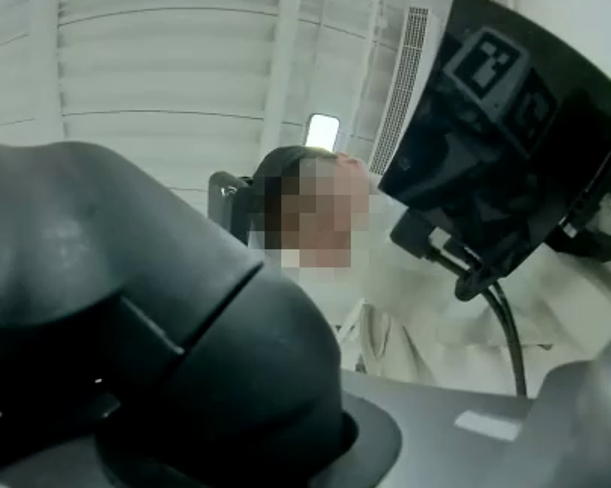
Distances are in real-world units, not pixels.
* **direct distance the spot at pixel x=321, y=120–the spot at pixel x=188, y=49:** 37.5 inches
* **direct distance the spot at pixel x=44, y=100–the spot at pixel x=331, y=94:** 80.6 inches
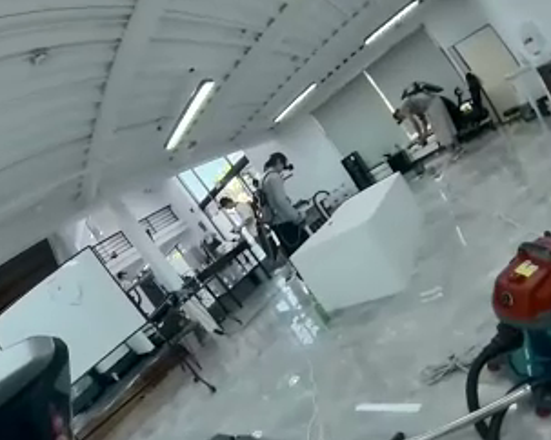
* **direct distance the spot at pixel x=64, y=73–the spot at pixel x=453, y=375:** 121.9 inches
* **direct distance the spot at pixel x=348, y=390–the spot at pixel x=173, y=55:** 128.5 inches
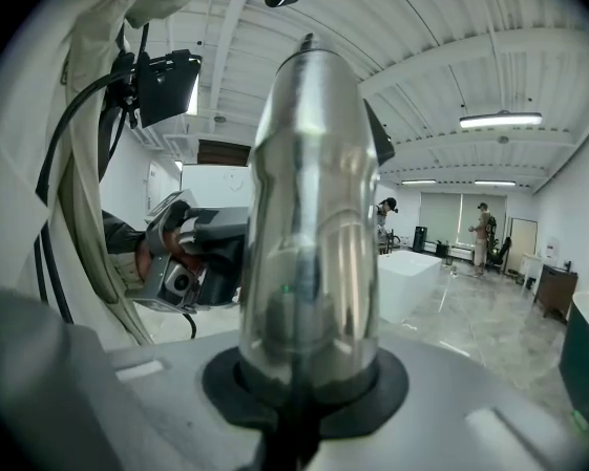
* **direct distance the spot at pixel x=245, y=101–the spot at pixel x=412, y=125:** 111.1 inches
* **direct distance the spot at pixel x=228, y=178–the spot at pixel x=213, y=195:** 11.7 inches
